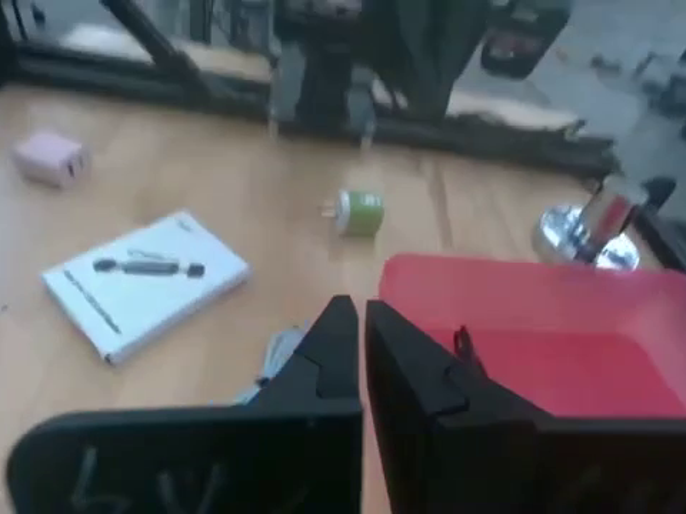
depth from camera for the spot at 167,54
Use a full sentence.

The camera is separated from the spot at 167,54 by 48.9 cm.

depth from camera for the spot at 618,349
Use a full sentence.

The camera is separated from the spot at 618,349 by 38.7 cm.

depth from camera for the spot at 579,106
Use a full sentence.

The camera is separated from the spot at 579,106 by 325.1 cm.

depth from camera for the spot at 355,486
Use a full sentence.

The camera is separated from the spot at 355,486 by 3.7 cm.

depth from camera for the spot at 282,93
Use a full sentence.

The camera is separated from the spot at 282,93 by 52.8 cm.

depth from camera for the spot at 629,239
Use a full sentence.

The camera is separated from the spot at 629,239 by 50.9 cm.

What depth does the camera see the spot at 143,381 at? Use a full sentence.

In this image, the depth of the spot at 143,381 is roughly 28.5 cm.

